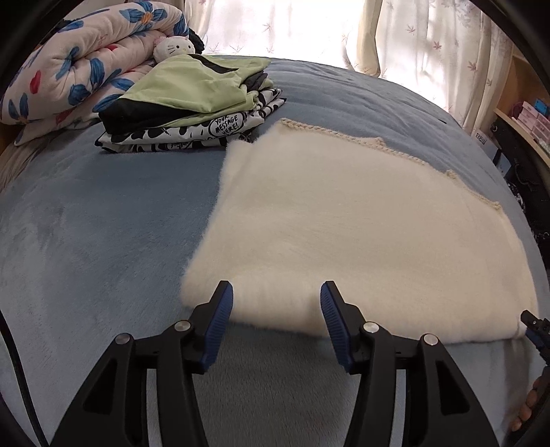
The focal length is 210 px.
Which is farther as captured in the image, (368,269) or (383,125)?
(383,125)

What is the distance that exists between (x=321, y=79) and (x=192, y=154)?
54.5cm

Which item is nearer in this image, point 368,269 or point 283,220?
point 368,269

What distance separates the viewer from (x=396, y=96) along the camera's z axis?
2.065 ft

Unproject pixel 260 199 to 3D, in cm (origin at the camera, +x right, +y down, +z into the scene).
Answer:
(-1.3, -3.1, 19.5)

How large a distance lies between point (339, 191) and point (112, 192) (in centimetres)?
28.7

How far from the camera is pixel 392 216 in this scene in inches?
7.67

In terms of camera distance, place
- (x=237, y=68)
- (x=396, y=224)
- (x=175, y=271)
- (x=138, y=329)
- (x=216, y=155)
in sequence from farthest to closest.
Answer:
(x=237, y=68), (x=216, y=155), (x=396, y=224), (x=175, y=271), (x=138, y=329)

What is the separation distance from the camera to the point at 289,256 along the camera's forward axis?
0.164 meters

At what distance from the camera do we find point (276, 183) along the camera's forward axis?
20.9 cm

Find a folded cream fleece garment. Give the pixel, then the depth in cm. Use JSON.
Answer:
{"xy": [361, 237], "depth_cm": 17.8}

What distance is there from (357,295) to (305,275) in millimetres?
42

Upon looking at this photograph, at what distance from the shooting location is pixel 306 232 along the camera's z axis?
0.586 feet

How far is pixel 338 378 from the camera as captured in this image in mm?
126

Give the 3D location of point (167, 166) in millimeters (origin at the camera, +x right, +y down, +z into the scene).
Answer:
(-151, -95, 263)

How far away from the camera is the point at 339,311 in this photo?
3.47 inches

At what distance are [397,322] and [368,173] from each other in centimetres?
17.5

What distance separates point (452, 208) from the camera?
0.207m

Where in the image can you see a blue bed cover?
(89, 241)
